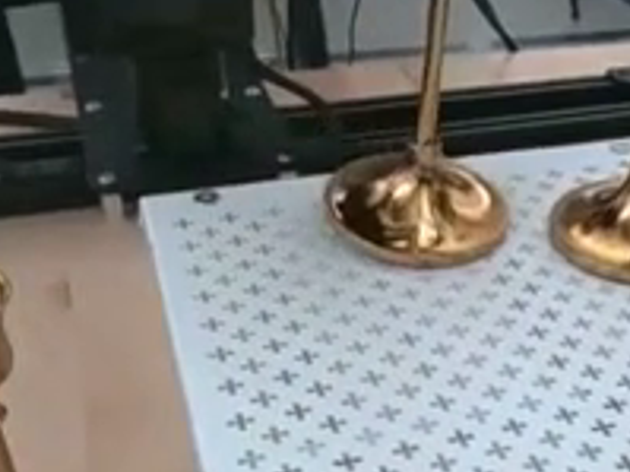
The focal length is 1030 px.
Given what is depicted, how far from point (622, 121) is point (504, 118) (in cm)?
8.5

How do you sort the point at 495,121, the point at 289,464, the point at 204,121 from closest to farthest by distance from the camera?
the point at 289,464 < the point at 204,121 < the point at 495,121

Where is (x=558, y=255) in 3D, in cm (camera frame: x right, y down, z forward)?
(8.5, 0.6, 35.5)

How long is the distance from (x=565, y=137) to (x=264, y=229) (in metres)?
0.41

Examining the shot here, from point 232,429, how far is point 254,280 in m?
0.07

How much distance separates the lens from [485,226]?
361 mm

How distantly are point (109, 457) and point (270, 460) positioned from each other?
22.8cm

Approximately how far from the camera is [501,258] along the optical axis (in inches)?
13.97

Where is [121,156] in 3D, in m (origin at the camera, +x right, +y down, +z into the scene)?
(-0.111, -0.045, 0.672)

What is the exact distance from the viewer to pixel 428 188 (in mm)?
368

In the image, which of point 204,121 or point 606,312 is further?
point 204,121

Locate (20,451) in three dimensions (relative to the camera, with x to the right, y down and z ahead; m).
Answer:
(-0.128, 0.098, 0.491)

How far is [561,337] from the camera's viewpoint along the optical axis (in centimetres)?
31.4

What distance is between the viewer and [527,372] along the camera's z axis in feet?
0.99

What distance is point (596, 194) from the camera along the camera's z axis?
0.37 m

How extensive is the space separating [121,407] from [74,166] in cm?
21.5

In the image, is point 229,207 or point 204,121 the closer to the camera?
point 229,207

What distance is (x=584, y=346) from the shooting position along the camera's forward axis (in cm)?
31.0

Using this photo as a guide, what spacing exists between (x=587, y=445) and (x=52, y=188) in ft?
1.55

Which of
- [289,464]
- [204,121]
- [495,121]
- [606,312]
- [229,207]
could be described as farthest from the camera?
[495,121]

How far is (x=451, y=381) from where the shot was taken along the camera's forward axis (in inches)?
11.75

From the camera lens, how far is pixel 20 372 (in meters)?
0.54

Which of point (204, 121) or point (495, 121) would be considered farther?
point (495, 121)
